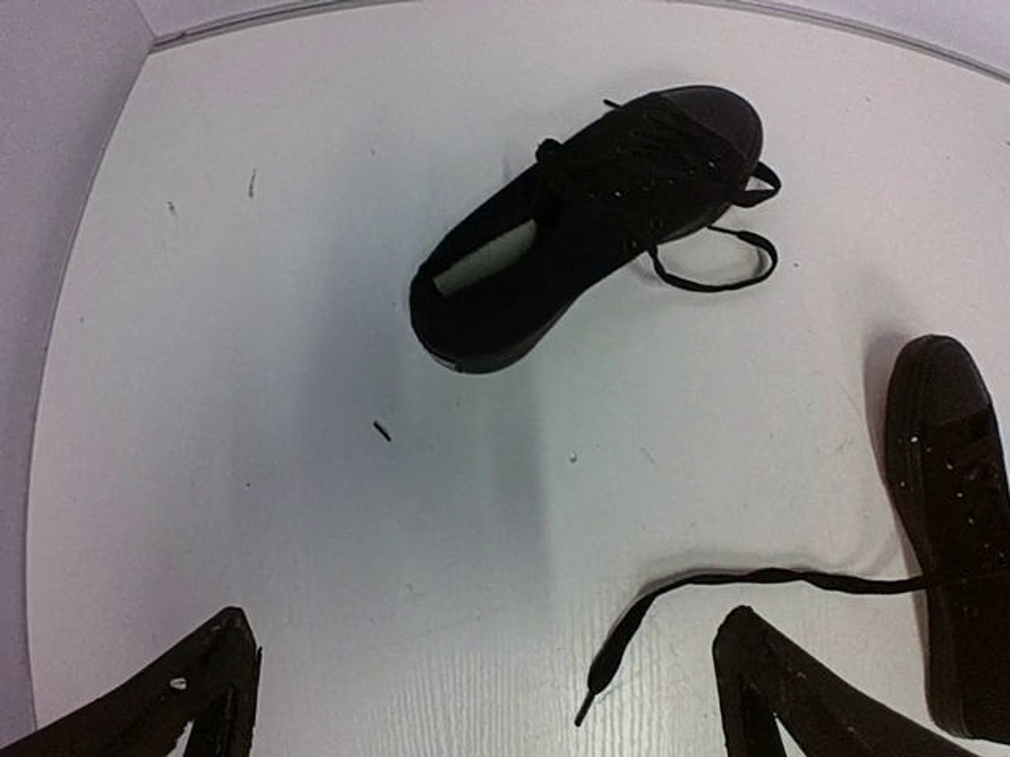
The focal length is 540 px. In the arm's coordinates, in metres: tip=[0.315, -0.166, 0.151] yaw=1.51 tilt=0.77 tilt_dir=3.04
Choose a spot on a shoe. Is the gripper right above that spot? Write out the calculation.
Shoe: at (650, 174)
Spot straight below the gripper: (481, 582)
Offset right in the image ≈ 0.084 m
Offset up in the image ≈ 0.193 m
Image right, in the arm's axes = (cos(yaw), sin(yaw)) = (cos(1.51), sin(1.51)) = (0.061, 0.998)
Image up, in the arm's axes = (-sin(yaw), cos(yaw)) = (-0.998, 0.061)
Move = offset right × image right + offset up × image up = 0.084 × (0.061, 0.998) + 0.193 × (-0.998, 0.061) = (-0.187, 0.096) m
Target = tip + move = (0.315, -0.166) + (-0.187, 0.096) = (0.128, -0.070) m
Length of the move = √((-0.187)² + 0.096²) = 0.210 m
Lined up (within 0.02 m)? 0.210 ≥ 0.02, so no
